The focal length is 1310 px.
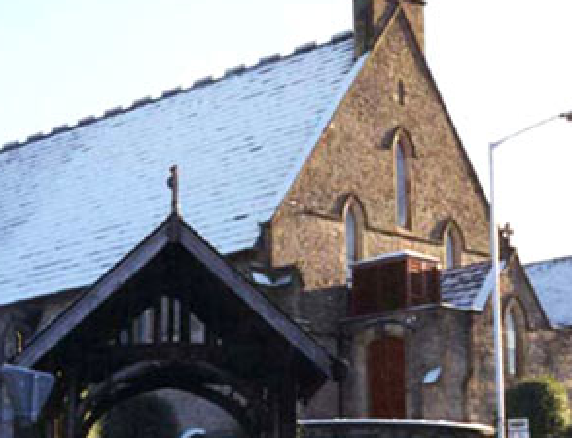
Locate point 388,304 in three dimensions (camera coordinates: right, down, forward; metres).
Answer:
(2.75, 2.32, 35.86)

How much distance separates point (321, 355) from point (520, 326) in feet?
63.1

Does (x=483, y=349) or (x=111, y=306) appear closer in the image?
(x=111, y=306)

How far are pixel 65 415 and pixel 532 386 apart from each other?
15120mm

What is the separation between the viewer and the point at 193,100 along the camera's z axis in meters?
43.0

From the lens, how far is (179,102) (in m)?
43.4

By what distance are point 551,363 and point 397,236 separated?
5651mm

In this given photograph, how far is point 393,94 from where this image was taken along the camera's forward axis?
39848mm

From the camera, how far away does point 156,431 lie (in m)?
33.9

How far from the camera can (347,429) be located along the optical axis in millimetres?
28969

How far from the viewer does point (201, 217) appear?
121 feet

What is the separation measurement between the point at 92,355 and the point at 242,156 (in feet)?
62.9

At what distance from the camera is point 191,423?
34059 mm

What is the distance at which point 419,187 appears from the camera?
40.3m

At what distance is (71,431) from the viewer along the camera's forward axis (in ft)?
62.6

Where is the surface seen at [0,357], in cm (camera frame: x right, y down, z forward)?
(-870, 422, 3960)

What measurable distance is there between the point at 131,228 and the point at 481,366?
34.8 feet

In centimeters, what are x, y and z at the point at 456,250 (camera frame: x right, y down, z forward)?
(526, 97, 4125)

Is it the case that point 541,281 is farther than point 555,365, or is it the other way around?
point 541,281

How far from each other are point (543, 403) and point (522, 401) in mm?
552

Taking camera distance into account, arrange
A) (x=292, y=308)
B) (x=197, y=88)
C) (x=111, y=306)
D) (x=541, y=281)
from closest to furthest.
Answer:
(x=111, y=306) < (x=292, y=308) < (x=197, y=88) < (x=541, y=281)

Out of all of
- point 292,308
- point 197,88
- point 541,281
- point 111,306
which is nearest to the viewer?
point 111,306

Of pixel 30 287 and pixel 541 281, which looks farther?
pixel 541 281
